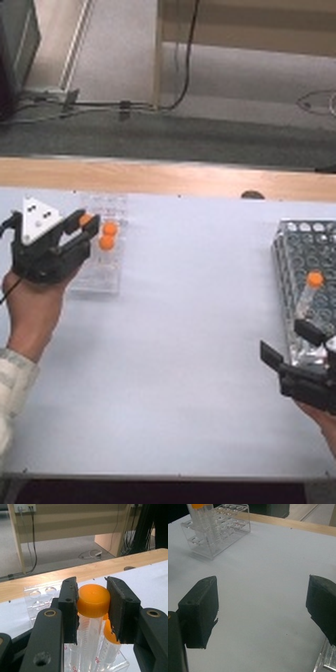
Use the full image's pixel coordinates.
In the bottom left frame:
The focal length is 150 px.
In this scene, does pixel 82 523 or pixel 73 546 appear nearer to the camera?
pixel 82 523

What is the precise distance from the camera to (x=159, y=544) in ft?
4.549

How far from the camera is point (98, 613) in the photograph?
98 millimetres

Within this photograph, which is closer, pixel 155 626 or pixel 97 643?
pixel 155 626

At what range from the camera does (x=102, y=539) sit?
212.7 centimetres

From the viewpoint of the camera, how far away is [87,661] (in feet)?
0.407

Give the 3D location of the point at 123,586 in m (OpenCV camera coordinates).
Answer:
(0.024, -0.001, 0.096)

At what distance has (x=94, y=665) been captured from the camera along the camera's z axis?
0.426 ft

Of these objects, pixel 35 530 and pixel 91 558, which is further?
pixel 91 558

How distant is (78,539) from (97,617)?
2.425 meters

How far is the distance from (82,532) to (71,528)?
12.3cm

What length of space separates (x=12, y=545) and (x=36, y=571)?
0.827m

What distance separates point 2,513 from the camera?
11.280 feet

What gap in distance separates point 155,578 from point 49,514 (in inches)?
47.01

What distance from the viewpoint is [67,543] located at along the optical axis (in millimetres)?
2233

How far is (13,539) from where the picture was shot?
2229 millimetres

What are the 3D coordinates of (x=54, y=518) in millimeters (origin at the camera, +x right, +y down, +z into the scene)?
(-267, -622, 1342)
